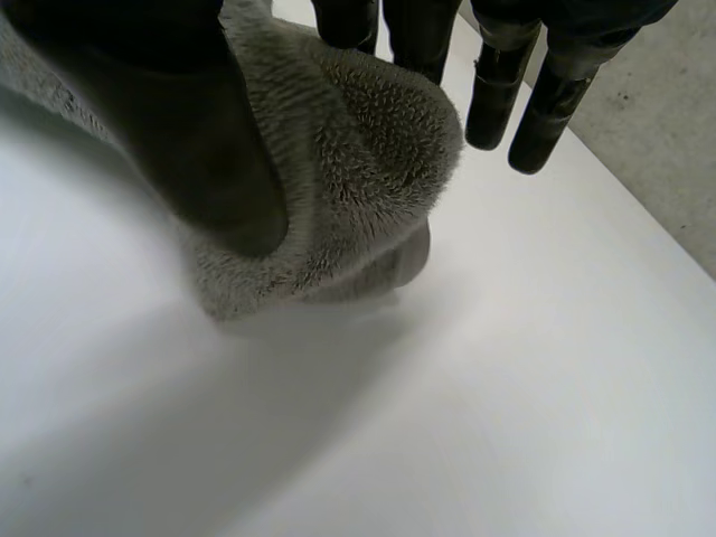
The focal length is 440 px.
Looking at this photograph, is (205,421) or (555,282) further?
(555,282)

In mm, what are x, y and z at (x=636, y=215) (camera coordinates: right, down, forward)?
(378, -66, 586)

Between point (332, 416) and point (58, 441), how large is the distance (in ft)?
0.336

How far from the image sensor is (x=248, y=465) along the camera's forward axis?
0.167 m

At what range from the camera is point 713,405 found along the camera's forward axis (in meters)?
0.389

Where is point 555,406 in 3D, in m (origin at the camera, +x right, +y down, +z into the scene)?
(0.126, 0.089, 0.275)

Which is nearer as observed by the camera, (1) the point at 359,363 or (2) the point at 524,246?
(1) the point at 359,363

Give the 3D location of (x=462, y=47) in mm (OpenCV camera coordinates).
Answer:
(155, -310, 625)

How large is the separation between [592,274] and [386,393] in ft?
0.960

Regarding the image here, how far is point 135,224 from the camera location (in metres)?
0.198

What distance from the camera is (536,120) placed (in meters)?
0.154

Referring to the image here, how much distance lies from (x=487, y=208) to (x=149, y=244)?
0.280 meters

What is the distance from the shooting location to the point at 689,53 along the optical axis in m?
0.549

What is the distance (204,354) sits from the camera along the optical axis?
0.181 metres

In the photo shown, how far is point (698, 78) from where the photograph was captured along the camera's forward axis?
0.550 metres

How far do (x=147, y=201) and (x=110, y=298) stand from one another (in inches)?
2.07

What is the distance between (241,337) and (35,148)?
0.125 meters

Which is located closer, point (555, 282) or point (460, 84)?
point (555, 282)

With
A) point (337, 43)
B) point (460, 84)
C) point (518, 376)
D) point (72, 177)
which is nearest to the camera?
point (337, 43)

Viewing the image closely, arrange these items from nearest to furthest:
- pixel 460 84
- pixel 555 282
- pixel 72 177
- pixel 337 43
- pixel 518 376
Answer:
pixel 337 43
pixel 72 177
pixel 518 376
pixel 555 282
pixel 460 84

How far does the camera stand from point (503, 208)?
1.305 ft

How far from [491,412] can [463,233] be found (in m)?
0.141

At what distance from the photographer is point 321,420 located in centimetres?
19.2
